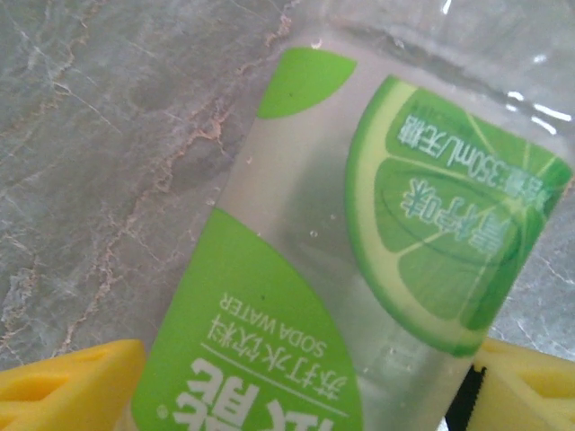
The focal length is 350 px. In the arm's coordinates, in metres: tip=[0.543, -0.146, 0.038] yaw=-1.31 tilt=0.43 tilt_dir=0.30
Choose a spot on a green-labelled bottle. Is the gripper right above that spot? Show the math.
Green-labelled bottle: pixel (359, 250)
Spot straight below the gripper: (287, 347)
Gap right in the picture ~ 0.013 m
Gap up in the picture ~ 0.030 m
Picture right, in the arm's axes = (cos(yaw), sin(yaw)) = (cos(-1.31), sin(-1.31)) = (0.258, -0.966)
Picture up, in the arm's axes = (-sin(yaw), cos(yaw)) = (0.966, 0.258)
Move = gap right * picture right + gap up * picture up = 0.013 * (0.258, -0.966) + 0.030 * (0.966, 0.258) = (0.032, -0.005) m
Target = tip + move = (0.543, -0.146) + (0.032, -0.005) = (0.575, -0.151) m
Distance to move = sqrt(0.032**2 + (-0.005)**2) = 0.032 m
Lined up (within 0.02 m)? 0.032 >= 0.02, so no
